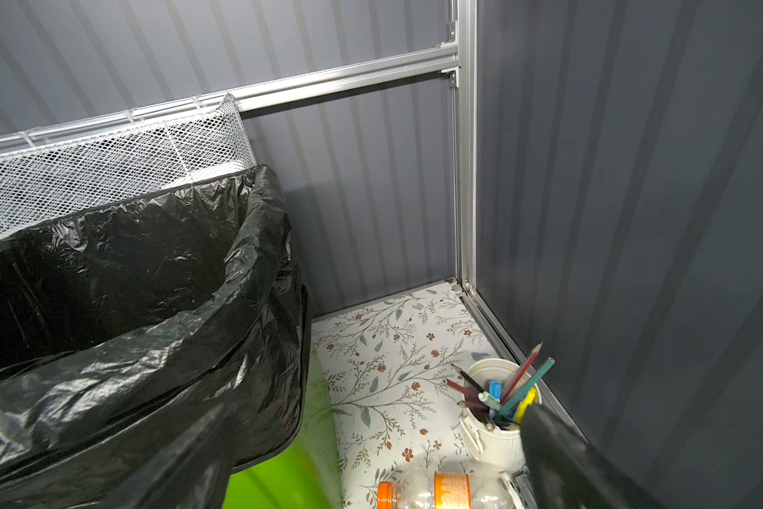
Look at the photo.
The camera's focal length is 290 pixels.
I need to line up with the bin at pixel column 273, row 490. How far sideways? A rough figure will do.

About 0.10 m to the left, I think.

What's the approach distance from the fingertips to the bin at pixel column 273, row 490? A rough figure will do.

0.09 m along the approach axis.

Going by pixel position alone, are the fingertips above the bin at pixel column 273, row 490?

Yes.

